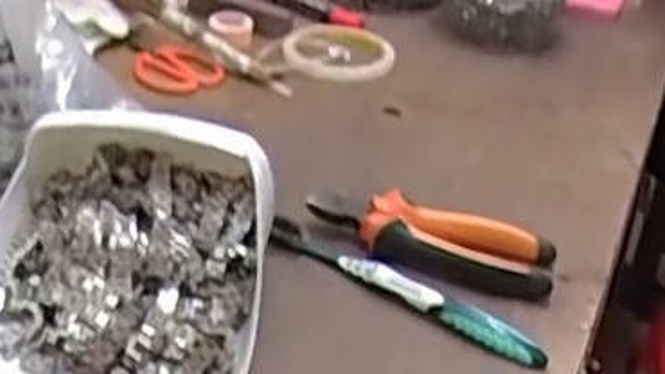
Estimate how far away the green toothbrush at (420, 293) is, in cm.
59.8
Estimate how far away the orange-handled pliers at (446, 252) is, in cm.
63.4
